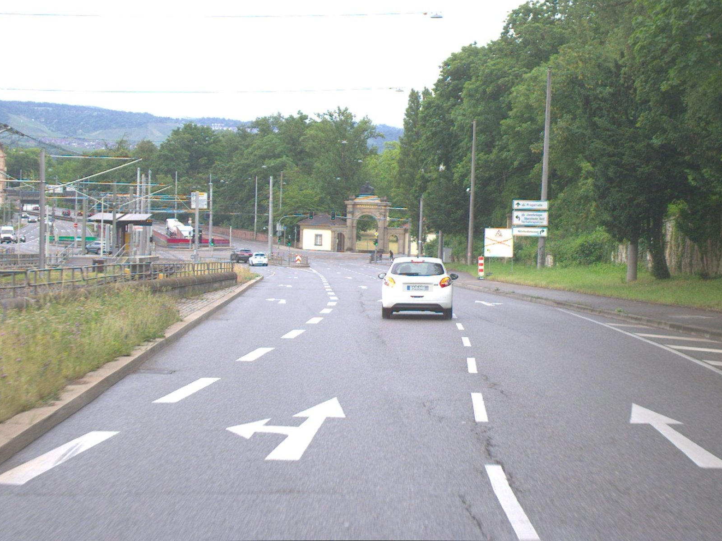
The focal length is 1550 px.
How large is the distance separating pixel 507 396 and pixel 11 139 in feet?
100

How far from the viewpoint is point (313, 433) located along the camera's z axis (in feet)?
44.1

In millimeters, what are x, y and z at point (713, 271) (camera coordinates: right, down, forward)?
(13423, 37, 59039)

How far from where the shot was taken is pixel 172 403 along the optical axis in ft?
53.4

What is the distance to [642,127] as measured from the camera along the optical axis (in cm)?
5752

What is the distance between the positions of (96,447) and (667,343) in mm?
18285

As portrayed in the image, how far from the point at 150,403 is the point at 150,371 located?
11.7 ft

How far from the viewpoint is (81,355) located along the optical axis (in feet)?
58.9

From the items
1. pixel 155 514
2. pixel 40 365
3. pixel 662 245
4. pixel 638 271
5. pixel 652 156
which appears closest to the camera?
pixel 155 514

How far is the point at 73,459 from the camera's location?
1168 cm

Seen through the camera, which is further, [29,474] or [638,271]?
[638,271]

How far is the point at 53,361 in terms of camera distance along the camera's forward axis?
48.2 feet

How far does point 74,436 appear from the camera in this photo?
518 inches

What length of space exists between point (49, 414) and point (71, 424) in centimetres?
25

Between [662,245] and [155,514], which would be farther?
[662,245]

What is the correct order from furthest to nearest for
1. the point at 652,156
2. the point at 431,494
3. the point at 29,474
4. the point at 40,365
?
the point at 652,156 > the point at 40,365 > the point at 29,474 > the point at 431,494

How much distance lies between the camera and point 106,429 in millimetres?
13866

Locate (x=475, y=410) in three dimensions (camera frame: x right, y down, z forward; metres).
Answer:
(1.15, 1.41, 15.58)

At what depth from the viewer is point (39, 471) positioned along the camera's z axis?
36.0ft

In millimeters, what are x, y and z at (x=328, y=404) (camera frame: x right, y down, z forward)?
(-340, 1397, 16266)

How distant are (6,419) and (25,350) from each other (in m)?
2.85

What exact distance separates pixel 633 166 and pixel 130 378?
124ft
